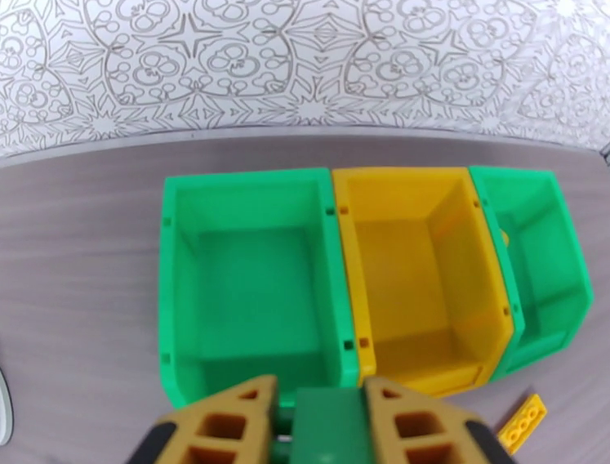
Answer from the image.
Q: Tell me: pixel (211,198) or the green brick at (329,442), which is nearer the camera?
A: Pretty sure it's the green brick at (329,442).
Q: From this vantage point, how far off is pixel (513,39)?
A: Estimated at 10.2 inches.
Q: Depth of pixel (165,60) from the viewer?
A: Pixel (165,60) sits about 10.6 inches away.
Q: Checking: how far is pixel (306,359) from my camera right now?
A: It's roughly 10.4 inches from the lens.
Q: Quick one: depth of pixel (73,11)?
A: Roughly 7.3 inches from the viewpoint.
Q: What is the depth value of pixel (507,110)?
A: About 14.4 inches.
